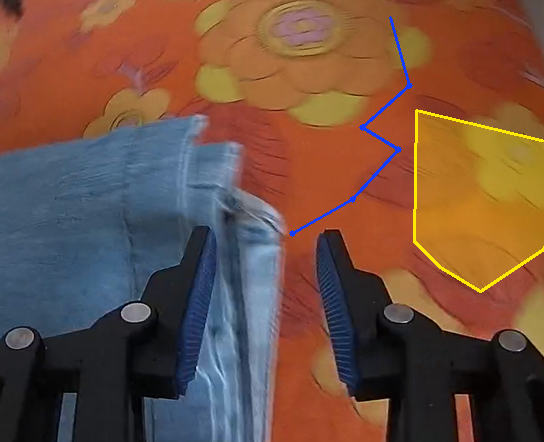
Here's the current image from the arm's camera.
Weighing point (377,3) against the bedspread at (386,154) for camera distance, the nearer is the bedspread at (386,154).
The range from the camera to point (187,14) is 27.2 cm.
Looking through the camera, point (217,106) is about 22.6 cm away.
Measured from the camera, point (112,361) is 6.9 cm away.
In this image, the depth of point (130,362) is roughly 7.1 cm.
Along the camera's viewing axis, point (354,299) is 8.9 cm out.
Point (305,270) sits 18.0 cm from the camera.
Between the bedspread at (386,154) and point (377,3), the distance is 12.6 cm.
